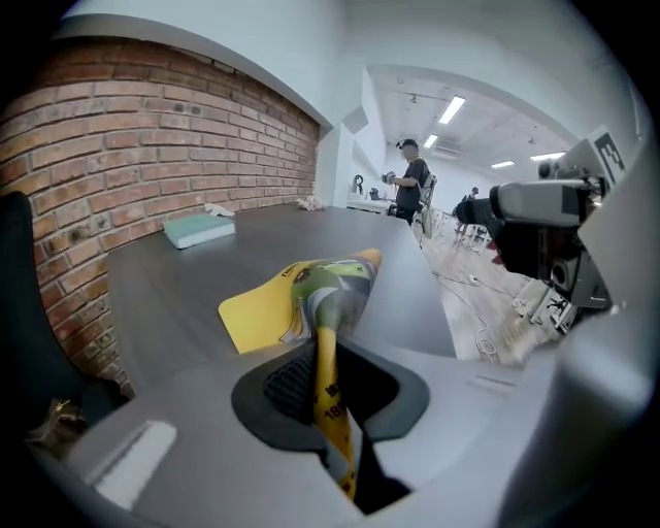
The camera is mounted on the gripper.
<question>Find the distance between the spot at pixel (250, 129) and the camera.</question>
<answer>roughly 0.58 meters</answer>
<question>Estimate the distance from the camera to the spot at pixel (436, 231).</question>
<answer>roughly 4.76 meters</answer>
<question>Where in the image do you see a person, and how far from the camera (in metres)? It may not be in the frame, in which case answer 'None'.</question>
<answer>(409, 180), 1.58 meters</answer>
